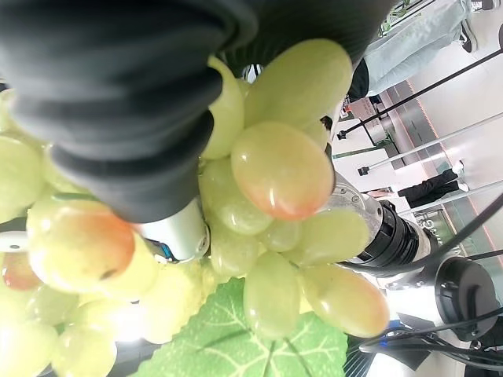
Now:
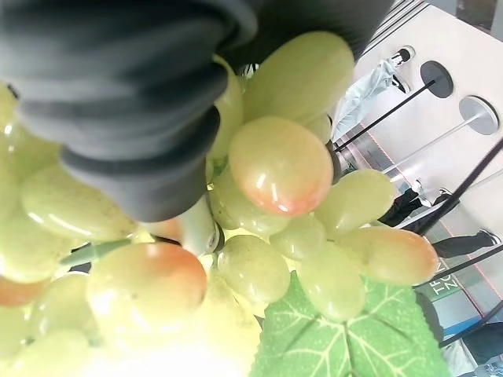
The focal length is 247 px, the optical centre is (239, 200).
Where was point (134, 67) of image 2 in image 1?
on the gripper
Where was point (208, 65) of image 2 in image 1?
on the gripper
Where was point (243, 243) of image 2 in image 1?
[308, 165]
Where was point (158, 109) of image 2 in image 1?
on the gripper
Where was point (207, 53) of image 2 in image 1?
on the gripper
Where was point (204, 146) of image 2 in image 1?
on the gripper
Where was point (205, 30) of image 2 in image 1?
on the gripper
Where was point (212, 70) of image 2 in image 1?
on the gripper
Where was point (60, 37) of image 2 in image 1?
on the gripper
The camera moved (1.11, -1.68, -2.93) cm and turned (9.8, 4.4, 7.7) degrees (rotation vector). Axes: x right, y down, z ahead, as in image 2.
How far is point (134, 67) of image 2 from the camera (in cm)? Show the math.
Match in image 1: it moves with the camera, so can't triangulate
Depth by eye ≈ 4.3 cm
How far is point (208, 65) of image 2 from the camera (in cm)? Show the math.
Match in image 1: it moves with the camera, so can't triangulate
Depth by eye ≈ 5.3 cm
